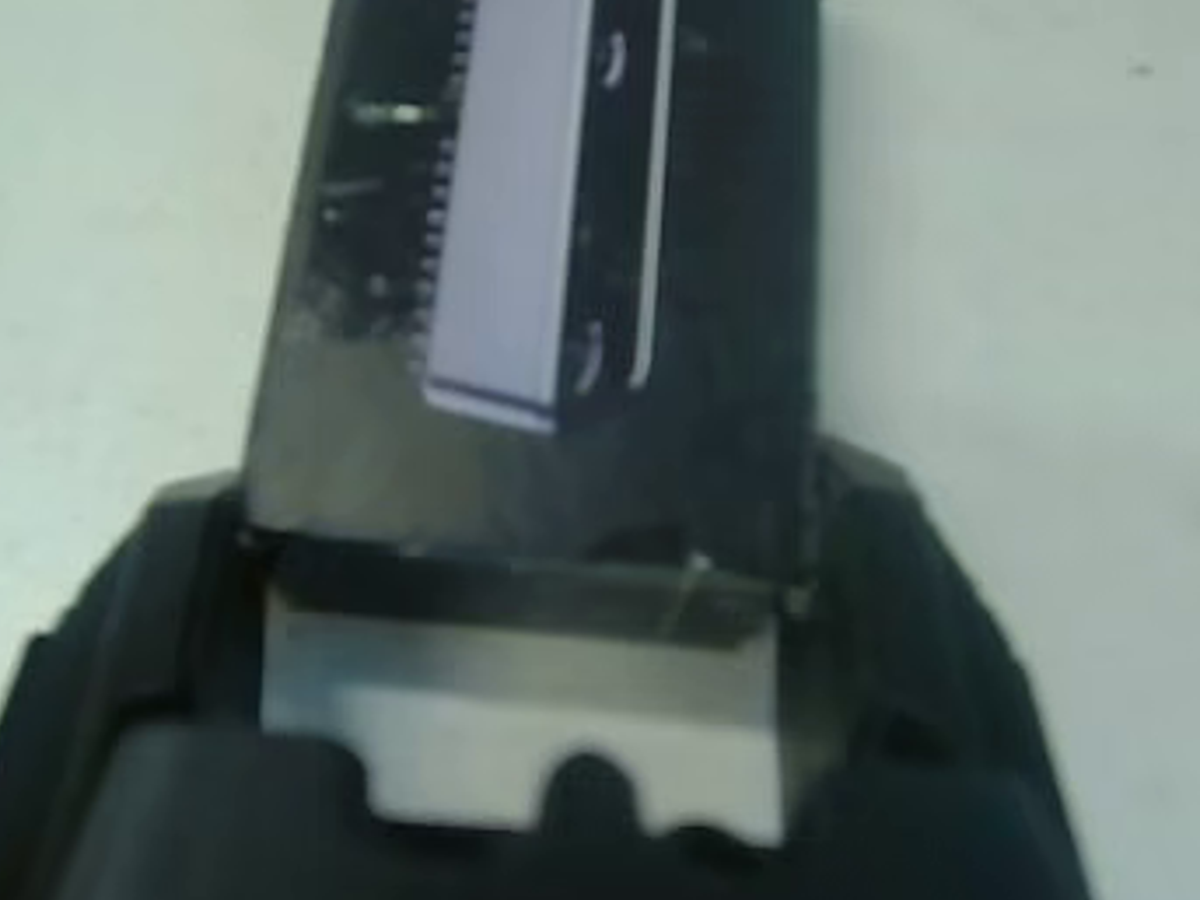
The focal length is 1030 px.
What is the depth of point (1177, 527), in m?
0.124
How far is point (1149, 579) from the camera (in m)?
0.121
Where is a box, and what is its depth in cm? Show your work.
Location: (540, 390)
Edge pixels: (302, 169), (812, 180)
Span in pixels = √((812 − 302)² + (180 − 169)²) = 510 px
True span ≈ 5.1 cm
Distance = focal length × true span ÷ span in pixels = 1030 × 5.1 ÷ 510 = 10.3 cm
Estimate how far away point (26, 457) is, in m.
0.126
